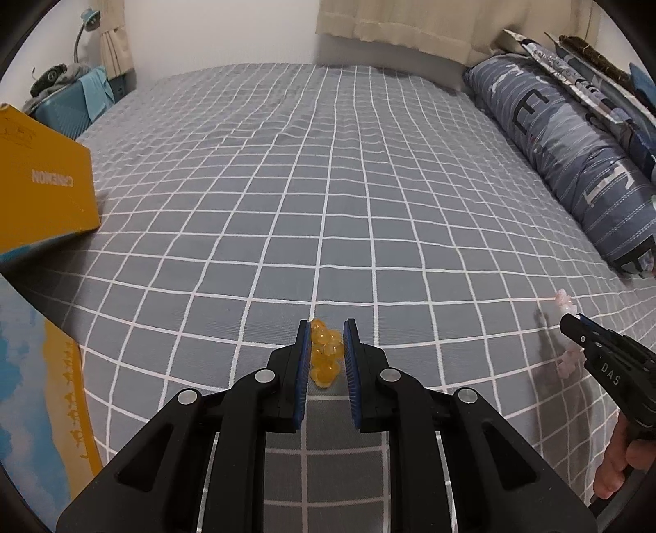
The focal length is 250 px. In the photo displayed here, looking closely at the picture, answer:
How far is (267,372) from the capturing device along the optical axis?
7.5 centimetres

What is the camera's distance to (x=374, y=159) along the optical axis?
1.212 ft

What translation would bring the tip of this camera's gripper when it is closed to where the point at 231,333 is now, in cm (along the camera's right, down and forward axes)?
(-6.9, 1.2, 4.1)

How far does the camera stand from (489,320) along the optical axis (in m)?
0.191

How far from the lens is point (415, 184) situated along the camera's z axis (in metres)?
0.334

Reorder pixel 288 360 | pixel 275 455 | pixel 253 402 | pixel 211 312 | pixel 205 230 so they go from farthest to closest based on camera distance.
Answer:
1. pixel 205 230
2. pixel 211 312
3. pixel 275 455
4. pixel 288 360
5. pixel 253 402

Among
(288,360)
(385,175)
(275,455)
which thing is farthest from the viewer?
(385,175)

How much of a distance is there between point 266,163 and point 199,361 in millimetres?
283

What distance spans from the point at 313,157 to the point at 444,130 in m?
0.407

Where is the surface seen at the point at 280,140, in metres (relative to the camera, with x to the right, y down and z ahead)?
(-0.077, -0.221, 0.387)

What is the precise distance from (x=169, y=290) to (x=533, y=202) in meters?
0.597

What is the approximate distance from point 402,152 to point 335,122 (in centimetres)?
16.2

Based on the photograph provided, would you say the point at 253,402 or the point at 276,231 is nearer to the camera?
the point at 253,402

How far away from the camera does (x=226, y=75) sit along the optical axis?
62.6 centimetres

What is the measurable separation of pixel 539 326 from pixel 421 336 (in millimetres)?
148

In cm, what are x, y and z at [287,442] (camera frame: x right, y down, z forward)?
(-2.3, 10.6, 12.6)

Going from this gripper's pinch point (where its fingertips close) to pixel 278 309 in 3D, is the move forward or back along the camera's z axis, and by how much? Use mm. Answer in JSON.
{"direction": "forward", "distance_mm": 58}

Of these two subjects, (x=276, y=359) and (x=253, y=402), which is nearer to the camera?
(x=253, y=402)

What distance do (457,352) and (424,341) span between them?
3.0 cm

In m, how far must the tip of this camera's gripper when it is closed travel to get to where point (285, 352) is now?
0.045

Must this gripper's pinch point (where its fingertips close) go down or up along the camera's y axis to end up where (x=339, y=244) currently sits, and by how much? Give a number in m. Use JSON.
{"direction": "up", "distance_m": 0.058}

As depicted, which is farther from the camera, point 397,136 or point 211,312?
point 397,136

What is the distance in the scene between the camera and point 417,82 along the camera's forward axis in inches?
26.42

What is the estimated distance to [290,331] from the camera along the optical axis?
17.7 centimetres

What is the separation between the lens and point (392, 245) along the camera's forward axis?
0.243 metres

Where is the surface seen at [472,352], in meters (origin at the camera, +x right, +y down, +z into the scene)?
(0.119, 0.068, 0.172)

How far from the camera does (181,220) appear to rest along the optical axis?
9.67 inches
